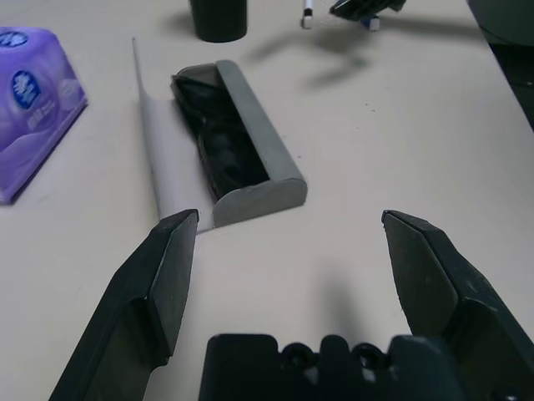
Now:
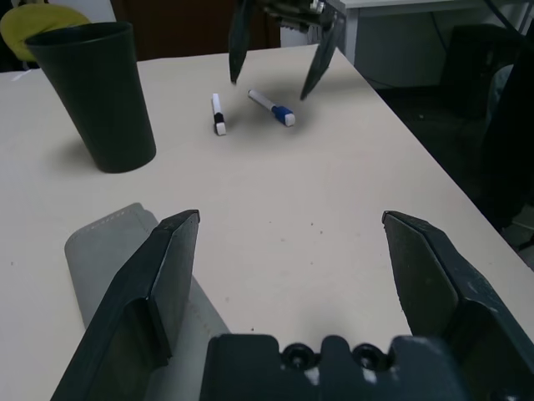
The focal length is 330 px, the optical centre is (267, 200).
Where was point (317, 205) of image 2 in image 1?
[376, 92]
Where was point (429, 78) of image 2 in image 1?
out of view
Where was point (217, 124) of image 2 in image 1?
[305, 17]
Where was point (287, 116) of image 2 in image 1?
[372, 20]
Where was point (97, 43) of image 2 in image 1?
out of view
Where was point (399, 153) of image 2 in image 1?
[471, 67]
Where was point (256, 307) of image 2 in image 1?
[303, 145]
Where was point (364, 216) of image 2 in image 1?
[415, 107]
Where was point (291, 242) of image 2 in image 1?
[344, 112]
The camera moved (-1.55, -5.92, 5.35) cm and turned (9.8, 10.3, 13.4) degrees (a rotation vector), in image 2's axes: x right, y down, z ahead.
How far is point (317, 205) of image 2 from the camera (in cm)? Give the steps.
In image 1: (376, 92)
Lens distortion: small
Without the rotation = (376, 92) rotated by (-9.8, -10.3, -13.4) degrees = (291, 140)
Shift in y = 140 - 205 = -65 px
Pixels from centre = 140 - 200 = -60 px
Depth = (focal length × move down - pixels from centre × move ahead) / shift = (330 × (-5.92) - (-60) × 5.35) / (-65) = (-1953.6 - (-321)) / (-65) = -1632.6 / (-65) = 25.1 cm
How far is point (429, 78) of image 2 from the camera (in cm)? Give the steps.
In image 1: out of view, so can't triangulate
Depth ≈ 228.0 cm
